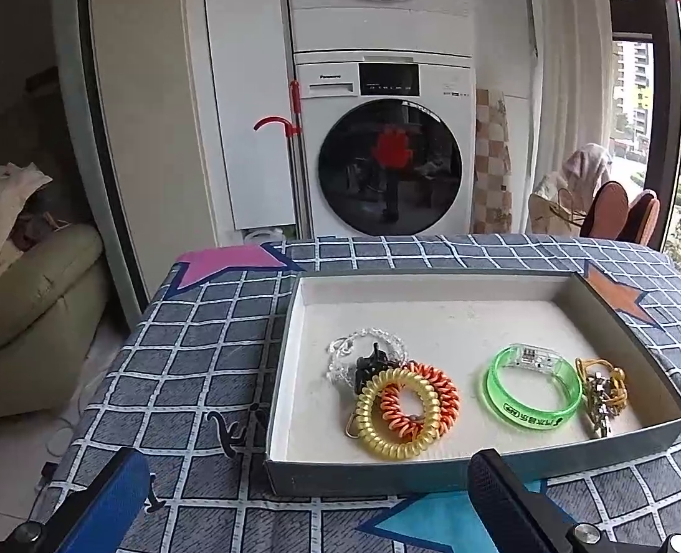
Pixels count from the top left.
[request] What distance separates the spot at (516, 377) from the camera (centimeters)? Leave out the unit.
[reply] 26.6
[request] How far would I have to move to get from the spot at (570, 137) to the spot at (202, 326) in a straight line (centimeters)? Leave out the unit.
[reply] 125.9
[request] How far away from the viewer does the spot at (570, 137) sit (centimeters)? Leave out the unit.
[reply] 105.9
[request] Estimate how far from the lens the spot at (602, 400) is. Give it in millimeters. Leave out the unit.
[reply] 218
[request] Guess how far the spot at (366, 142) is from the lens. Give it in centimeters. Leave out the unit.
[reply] 122.7
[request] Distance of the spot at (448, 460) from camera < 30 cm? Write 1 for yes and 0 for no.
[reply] 1
